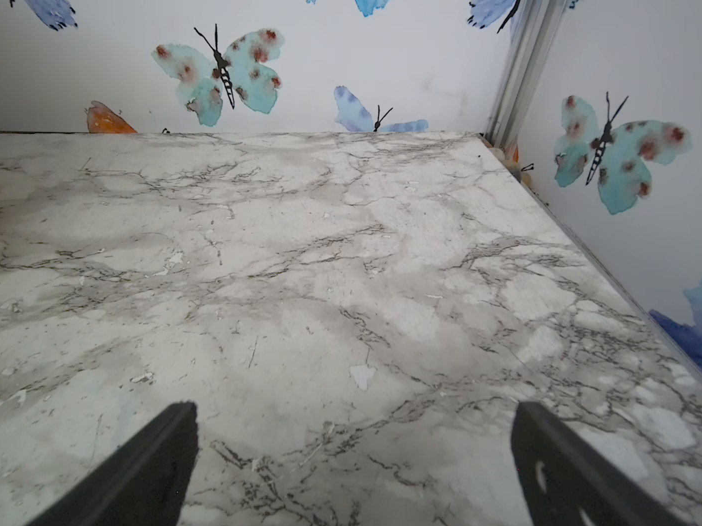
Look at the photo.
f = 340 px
the marble horizontal offset from tool tip:
left by 0.005 meters
